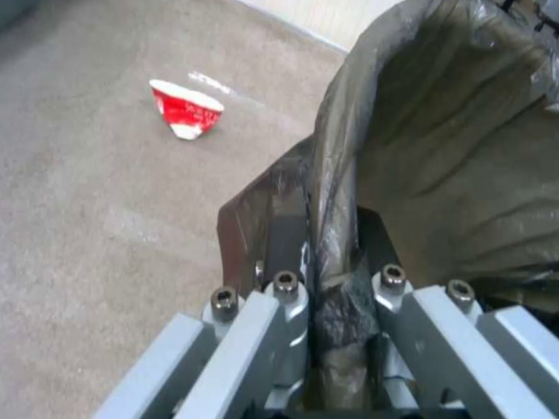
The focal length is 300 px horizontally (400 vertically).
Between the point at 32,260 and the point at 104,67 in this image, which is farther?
the point at 104,67

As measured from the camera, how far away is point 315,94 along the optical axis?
0.995 m

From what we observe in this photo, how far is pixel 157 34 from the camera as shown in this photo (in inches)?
33.80

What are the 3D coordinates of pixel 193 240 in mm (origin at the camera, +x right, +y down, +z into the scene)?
(-168, 45, 595)

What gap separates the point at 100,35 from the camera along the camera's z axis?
77.7 centimetres

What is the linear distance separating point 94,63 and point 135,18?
200mm

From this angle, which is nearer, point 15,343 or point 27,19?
point 15,343

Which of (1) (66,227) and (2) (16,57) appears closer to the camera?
(1) (66,227)

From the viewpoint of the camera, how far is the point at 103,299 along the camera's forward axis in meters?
0.486

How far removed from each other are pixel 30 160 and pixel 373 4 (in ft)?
3.533

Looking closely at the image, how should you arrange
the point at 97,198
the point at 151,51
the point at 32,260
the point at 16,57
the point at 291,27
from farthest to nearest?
1. the point at 291,27
2. the point at 151,51
3. the point at 16,57
4. the point at 97,198
5. the point at 32,260

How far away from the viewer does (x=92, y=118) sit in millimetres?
646

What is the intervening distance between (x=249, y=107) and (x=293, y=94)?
6.89 inches

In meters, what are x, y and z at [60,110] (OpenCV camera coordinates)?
(-0.453, -0.154, 0.628)

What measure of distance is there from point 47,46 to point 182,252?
0.506 meters

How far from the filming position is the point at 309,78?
1029mm

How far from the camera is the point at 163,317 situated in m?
0.505

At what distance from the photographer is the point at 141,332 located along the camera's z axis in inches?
18.91

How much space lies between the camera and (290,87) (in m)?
0.964

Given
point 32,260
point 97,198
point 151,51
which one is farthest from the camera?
point 151,51

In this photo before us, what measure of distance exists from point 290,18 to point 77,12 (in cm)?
68.4

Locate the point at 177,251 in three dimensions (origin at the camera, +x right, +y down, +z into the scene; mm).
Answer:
(-190, 59, 572)

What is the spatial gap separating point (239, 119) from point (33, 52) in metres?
0.471
